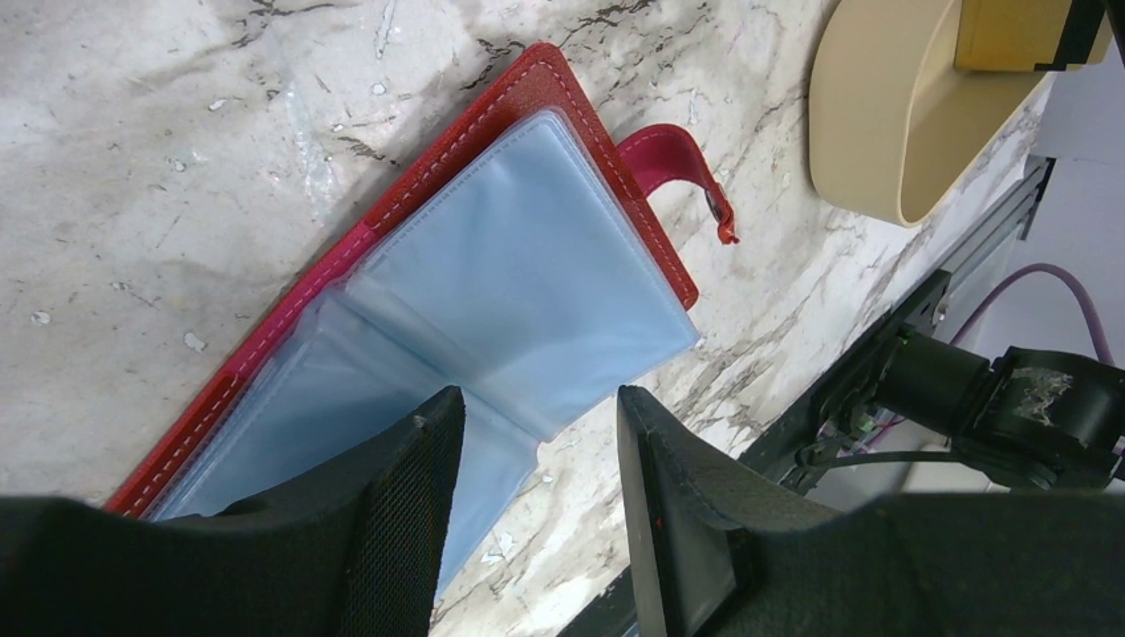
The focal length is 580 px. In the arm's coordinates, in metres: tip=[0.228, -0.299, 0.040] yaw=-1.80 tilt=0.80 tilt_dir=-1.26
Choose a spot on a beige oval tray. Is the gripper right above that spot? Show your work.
Beige oval tray: at (888, 159)
Going straight down, the gripper lands at: (509, 376)
Gap right in the image ≈ 0.148 m
Gap up in the image ≈ 0.042 m
Image right, in the arm's axes = (cos(yaw), sin(yaw)) = (cos(-1.80), sin(-1.80)) = (-0.227, -0.974)
Image up, in the arm's axes = (-sin(yaw), cos(yaw)) = (0.974, -0.227)
Move = gap right · image right + gap up · image up = 0.148 · (-0.227, -0.974) + 0.042 · (0.974, -0.227) = (0.007, -0.154) m
New position = tip + move = (0.228, -0.299) + (0.007, -0.154) = (0.235, -0.453) m
Distance to move = √(0.007² + (-0.154)²) = 0.154 m
Lined up (within 0.02 m)? 0.154 ≥ 0.02, so no
